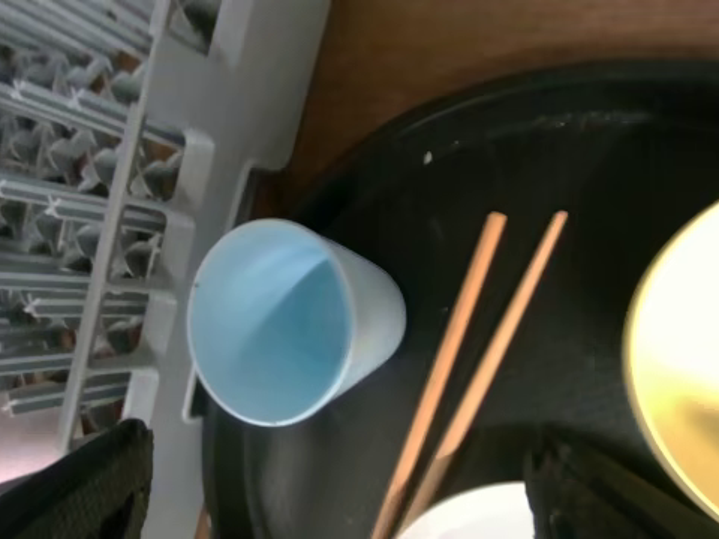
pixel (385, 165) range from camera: 25 centimeters
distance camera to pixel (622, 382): 21 centimeters
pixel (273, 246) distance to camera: 20 centimeters
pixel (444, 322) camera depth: 24 centimeters
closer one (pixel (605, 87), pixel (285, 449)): Pixel (605, 87)
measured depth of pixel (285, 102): 27 centimeters
